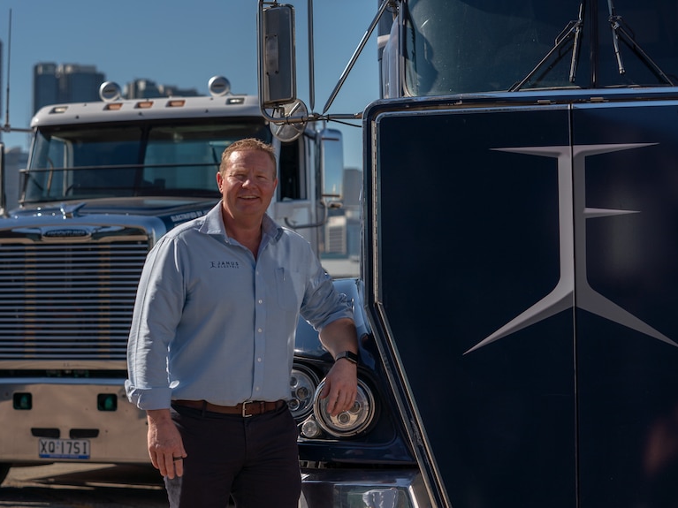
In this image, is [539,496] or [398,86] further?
[398,86]

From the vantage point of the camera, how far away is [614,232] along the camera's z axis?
3644 millimetres

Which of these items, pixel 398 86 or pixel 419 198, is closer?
pixel 419 198

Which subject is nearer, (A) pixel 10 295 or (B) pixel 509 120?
(B) pixel 509 120

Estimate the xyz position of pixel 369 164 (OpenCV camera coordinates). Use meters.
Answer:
(0.11, -0.32, 3.95)

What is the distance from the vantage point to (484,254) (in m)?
3.77

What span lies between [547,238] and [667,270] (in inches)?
16.1

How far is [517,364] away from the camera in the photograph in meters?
3.72

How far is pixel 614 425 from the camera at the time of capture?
3.66 m

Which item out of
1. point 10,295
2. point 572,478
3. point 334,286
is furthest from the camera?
point 10,295

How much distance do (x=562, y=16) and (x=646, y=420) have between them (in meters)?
1.86

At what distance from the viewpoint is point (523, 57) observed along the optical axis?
4.67 m

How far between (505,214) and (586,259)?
1.04 ft

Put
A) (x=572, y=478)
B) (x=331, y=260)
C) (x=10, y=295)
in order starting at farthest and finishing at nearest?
(x=331, y=260), (x=10, y=295), (x=572, y=478)

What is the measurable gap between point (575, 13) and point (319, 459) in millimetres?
2165

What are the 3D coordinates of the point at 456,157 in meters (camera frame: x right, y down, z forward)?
(0.41, -0.34, 3.83)

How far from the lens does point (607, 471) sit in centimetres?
365

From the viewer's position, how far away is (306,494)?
153 inches

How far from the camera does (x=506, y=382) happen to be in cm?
373

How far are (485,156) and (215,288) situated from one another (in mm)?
1040

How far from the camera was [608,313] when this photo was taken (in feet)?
12.0

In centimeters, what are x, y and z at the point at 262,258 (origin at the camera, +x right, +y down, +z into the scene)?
(-27, 2, 383)

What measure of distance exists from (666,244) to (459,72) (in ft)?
4.91
